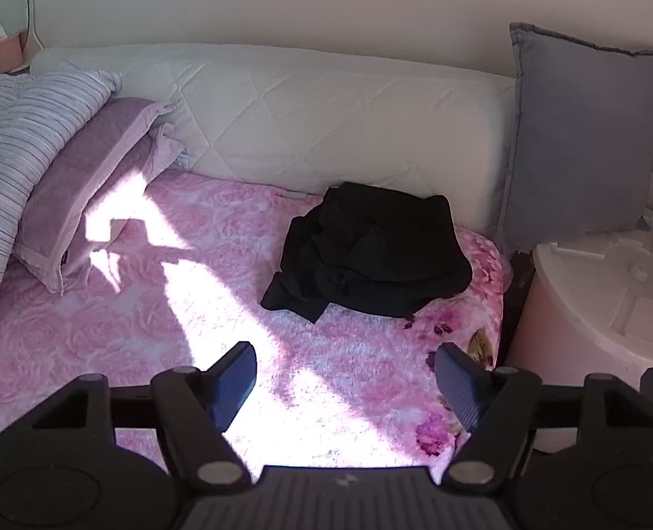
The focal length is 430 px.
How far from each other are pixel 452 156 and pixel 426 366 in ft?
1.388

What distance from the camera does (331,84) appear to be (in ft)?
2.790

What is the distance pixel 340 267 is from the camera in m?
0.695

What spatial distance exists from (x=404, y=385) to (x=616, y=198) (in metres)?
0.608

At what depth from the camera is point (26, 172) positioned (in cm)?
69.7

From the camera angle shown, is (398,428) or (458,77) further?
(458,77)

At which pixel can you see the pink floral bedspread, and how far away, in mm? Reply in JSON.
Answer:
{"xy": [136, 328], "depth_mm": 722}

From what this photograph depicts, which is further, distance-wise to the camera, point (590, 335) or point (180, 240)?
point (180, 240)

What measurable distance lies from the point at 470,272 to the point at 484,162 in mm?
232

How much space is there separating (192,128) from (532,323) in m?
0.909

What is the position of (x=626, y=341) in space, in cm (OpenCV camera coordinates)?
(53.6, 14.5, 62.8)

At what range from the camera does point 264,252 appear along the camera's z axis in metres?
0.852

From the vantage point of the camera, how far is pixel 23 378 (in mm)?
624

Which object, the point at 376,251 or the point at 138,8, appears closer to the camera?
the point at 376,251

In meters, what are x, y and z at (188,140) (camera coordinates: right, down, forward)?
(-0.345, -0.303, 0.994)

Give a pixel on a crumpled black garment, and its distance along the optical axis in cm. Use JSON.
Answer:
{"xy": [372, 252], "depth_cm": 68.4}

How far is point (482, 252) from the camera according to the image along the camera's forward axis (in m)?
0.818

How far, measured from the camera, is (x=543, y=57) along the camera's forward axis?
616 mm

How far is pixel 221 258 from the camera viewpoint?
845 mm

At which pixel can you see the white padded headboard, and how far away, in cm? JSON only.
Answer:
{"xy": [321, 126], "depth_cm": 87.8}
